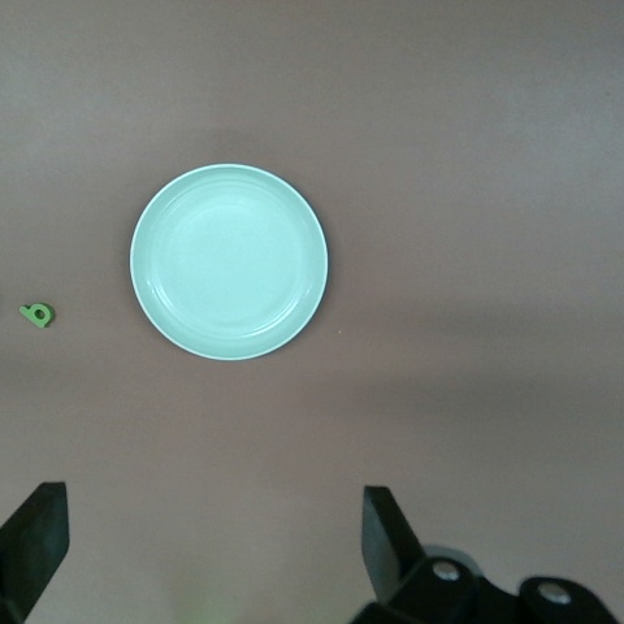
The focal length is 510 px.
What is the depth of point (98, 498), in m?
0.606
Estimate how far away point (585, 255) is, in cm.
51.2
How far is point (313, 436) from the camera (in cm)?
57.3
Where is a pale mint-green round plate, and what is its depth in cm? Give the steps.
Location: (228, 246)
Edges: (130, 261), (326, 261)
Apparent size = 326 - 130 = 196 px
Physical size ~ 19.7 cm
Distance from the camera = focal length * physical size / apparent size = 510 * 19.7 / 196 = 51.3 cm
